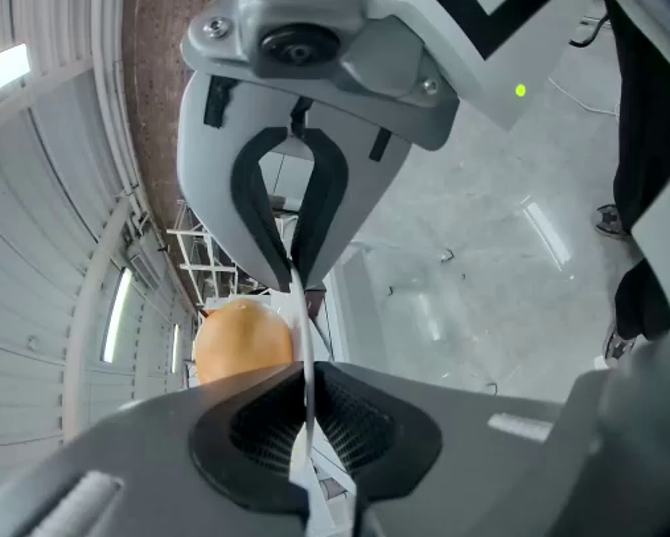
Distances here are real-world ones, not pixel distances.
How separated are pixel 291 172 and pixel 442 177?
1.787 meters

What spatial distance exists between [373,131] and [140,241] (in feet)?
12.922

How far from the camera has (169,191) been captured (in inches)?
87.24

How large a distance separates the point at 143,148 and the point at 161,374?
13.206ft

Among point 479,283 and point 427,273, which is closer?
point 479,283

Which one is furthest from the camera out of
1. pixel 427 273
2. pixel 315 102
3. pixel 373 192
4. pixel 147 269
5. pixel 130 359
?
pixel 147 269

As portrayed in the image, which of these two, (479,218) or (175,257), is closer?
(479,218)

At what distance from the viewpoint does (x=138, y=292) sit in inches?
96.75

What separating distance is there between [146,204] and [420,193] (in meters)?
3.564

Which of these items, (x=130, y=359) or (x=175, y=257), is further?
(x=175, y=257)

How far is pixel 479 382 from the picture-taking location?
799 mm

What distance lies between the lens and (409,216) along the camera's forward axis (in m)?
1.284

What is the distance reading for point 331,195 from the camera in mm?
92

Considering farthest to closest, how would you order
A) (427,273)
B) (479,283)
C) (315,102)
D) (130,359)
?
(130,359) > (427,273) > (479,283) > (315,102)

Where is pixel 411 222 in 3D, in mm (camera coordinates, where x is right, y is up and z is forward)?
(499, 293, 1262)

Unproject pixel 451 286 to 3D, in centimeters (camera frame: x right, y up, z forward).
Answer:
(61.3, -9.3, 99.6)

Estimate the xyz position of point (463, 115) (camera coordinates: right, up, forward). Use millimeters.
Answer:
(772, 878, 917)

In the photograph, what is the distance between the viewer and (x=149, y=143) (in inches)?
68.75

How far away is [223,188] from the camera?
6.9 cm

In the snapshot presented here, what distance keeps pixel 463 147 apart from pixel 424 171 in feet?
0.927

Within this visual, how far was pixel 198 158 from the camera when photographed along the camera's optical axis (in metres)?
0.059

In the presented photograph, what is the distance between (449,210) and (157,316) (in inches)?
188.04

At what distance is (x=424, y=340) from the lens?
1116 mm
